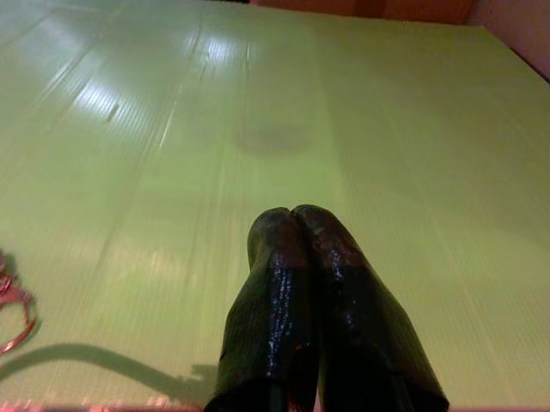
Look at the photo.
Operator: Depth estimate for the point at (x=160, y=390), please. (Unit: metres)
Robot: About 0.154 m
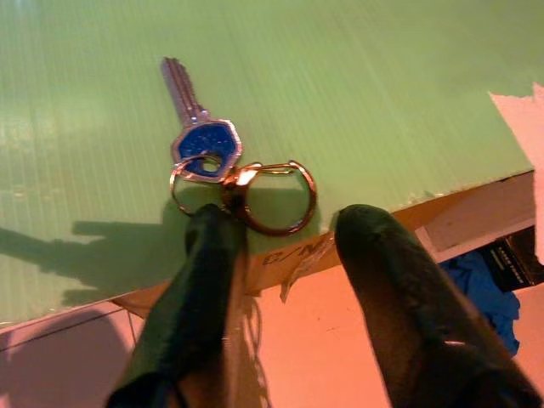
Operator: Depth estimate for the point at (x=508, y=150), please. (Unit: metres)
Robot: About 0.135 m
